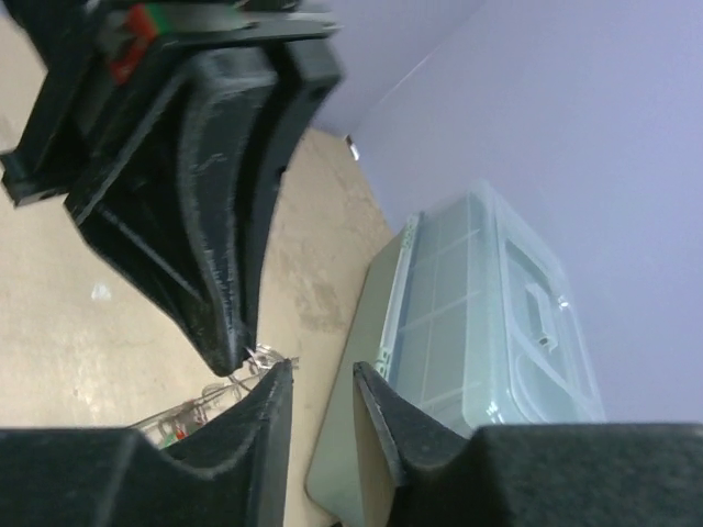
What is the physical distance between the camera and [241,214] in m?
0.16

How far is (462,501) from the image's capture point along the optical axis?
0.154ft

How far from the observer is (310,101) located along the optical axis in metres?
0.14

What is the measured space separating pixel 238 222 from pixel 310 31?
6.4 cm

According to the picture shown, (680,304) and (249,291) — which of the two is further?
(680,304)

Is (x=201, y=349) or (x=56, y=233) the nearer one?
(x=201, y=349)

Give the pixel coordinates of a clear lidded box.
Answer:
[481,318]

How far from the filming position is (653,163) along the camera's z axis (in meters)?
0.64

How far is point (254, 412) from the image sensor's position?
0.10 meters

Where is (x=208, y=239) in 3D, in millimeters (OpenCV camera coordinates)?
(-44, -7, 146)

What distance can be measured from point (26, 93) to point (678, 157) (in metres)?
0.76

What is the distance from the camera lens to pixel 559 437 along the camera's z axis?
0.113ft

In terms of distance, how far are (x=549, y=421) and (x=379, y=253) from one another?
391mm

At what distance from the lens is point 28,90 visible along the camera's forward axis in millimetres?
466

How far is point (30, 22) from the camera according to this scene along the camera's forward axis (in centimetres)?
13.4

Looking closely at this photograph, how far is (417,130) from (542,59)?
22.8 centimetres

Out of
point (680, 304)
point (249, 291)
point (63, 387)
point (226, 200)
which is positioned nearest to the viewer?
point (226, 200)

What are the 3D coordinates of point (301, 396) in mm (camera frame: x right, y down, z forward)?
(-54, 141, 502)
